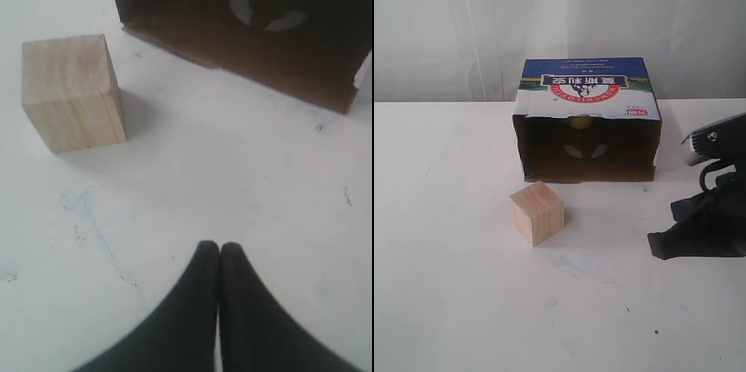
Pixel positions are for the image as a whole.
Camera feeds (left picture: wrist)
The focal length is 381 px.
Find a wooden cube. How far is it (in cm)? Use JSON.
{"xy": [72, 92], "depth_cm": 26.5}
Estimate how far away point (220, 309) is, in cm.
9.6
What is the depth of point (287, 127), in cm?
33.4
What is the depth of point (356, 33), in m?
0.278
